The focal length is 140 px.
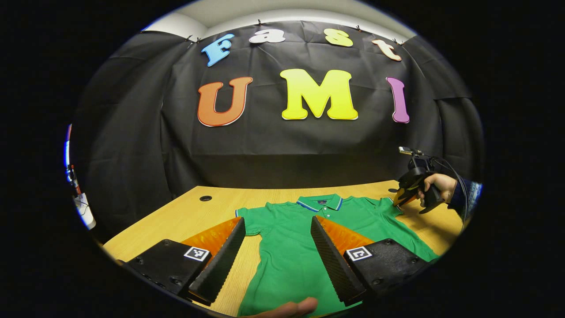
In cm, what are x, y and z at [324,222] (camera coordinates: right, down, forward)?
(4.4, 7.1, 12.8)

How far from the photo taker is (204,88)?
0.572 m

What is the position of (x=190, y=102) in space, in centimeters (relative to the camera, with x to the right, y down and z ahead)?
(-48.1, -35.1, 56.6)

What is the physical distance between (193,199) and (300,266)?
0.484m

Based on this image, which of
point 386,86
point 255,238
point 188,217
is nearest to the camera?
point 255,238

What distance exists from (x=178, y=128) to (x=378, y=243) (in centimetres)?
81.1

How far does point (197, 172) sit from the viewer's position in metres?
0.627

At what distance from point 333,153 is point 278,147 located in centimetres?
23.1

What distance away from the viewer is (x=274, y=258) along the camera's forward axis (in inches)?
8.05

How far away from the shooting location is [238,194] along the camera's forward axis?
559 mm

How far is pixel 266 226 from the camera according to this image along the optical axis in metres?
0.322

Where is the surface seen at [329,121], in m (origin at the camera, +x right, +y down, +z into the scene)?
(0.197, -0.190, 0.541)

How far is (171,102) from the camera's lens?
1.706 ft

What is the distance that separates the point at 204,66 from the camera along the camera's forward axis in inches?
22.23

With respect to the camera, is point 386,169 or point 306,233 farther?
point 386,169

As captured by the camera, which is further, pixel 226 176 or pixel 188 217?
pixel 226 176

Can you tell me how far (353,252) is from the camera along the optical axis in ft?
0.204

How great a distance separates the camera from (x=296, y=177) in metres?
0.604

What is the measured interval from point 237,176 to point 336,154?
17.50 inches

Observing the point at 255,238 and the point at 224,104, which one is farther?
the point at 224,104

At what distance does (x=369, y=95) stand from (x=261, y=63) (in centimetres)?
56.1

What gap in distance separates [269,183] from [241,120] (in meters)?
0.342

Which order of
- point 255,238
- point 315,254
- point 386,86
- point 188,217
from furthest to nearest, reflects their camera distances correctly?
point 386,86
point 188,217
point 255,238
point 315,254
